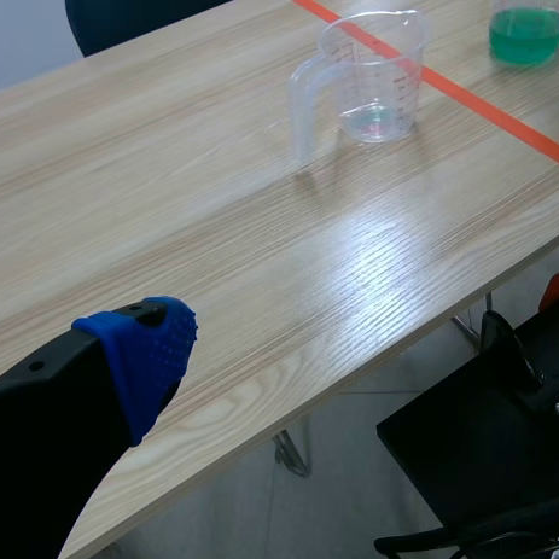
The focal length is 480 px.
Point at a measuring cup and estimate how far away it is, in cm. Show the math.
Pixel: (374, 114)
Edges: (290, 91), (418, 83)
Span in pixels = √((418 - 290)² + (91 - 83)²) = 128 px
Real span ≈ 11.0 cm
Distance = focal length · real span / span in pixels = 480 · 11.0 / 128 = 41.2 cm
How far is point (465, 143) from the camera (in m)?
0.43
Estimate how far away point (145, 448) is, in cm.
29.5
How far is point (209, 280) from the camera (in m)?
0.37
